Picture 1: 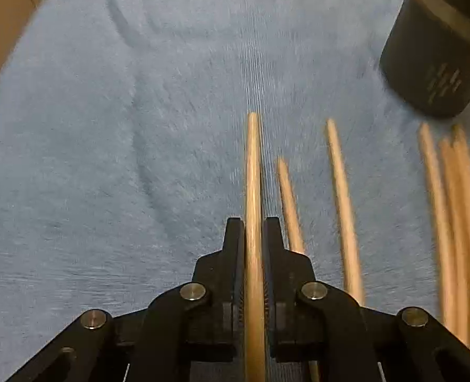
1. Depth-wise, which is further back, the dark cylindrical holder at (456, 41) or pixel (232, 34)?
pixel (232, 34)
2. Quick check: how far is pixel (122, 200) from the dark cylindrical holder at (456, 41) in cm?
19.4
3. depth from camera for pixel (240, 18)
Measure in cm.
21.7
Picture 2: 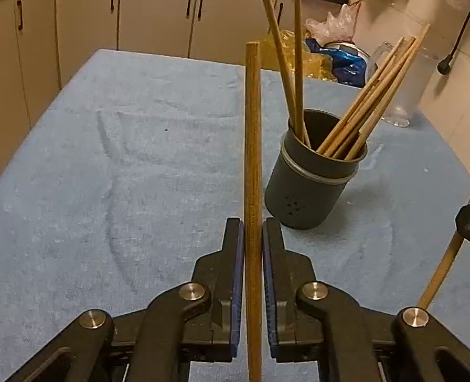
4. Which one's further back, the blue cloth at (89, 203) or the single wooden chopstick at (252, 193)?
blue cloth
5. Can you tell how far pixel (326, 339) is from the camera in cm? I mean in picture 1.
6.7
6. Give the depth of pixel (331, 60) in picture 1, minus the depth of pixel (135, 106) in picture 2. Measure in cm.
-24.1
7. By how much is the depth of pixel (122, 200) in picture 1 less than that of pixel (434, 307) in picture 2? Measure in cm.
11.7
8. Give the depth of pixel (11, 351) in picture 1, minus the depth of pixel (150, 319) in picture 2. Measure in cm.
5.0
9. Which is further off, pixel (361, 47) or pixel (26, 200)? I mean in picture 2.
pixel (361, 47)
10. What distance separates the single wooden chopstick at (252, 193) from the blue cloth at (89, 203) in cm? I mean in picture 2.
24.7
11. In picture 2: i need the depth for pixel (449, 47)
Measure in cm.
64.2
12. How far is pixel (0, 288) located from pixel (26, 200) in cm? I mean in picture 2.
10.3
